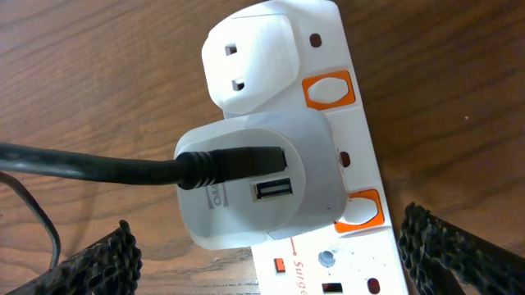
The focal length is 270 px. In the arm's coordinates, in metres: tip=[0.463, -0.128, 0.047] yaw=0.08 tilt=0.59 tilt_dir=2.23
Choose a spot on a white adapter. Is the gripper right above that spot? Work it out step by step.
White adapter: pixel (262, 184)
Where the gripper would land: (259, 244)
Offset right in the image: about 0.002 m
Offset up in the image: about 0.022 m
Image right, in the arm's axes = (cos(yaw), sin(yaw)) = (cos(0.08), sin(0.08)) = (0.997, 0.080)
Image up, in the arm's axes = (-sin(yaw), cos(yaw)) = (-0.080, 0.997)
Move = offset right * image right + offset up * image up = 0.002 * (0.997, 0.080) + 0.022 * (-0.080, 0.997) = (0.000, 0.022) m
Goal = tip + move = (0.463, -0.128) + (0.000, 0.022) = (0.463, -0.106) m
Distance to move = sqrt(0.000^2 + 0.022^2) = 0.022 m
Lined up (within 0.02 m)? 0.022 >= 0.02, so no
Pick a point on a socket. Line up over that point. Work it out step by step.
Socket: pixel (353, 262)
Where the gripper would land: (259, 244)
Offset right in the image: about 0.030 m
Offset up in the image: about -0.013 m
Image right, in the arm's axes = (cos(yaw), sin(yaw)) = (cos(0.08), sin(0.08)) = (0.997, 0.080)
Image up, in the arm's axes = (-sin(yaw), cos(yaw)) = (-0.080, 0.997)
Move = offset right * image right + offset up * image up = 0.030 * (0.997, 0.080) + (-0.013) * (-0.080, 0.997) = (0.031, -0.011) m
Goal = tip + move = (0.463, -0.128) + (0.031, -0.011) = (0.494, -0.139) m
Distance to move = sqrt(0.031^2 + (-0.011)^2) = 0.033 m
Lined up before moving (within 0.02 m)? 0.033 >= 0.02, so no
